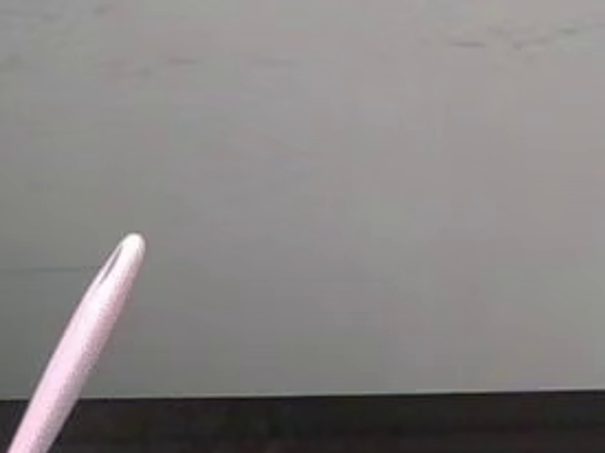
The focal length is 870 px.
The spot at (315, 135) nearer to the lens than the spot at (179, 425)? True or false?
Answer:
False
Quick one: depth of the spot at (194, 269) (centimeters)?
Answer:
78.6 centimeters
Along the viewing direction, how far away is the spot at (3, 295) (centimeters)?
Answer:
80.7 centimeters
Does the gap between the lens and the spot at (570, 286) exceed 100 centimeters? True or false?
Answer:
False
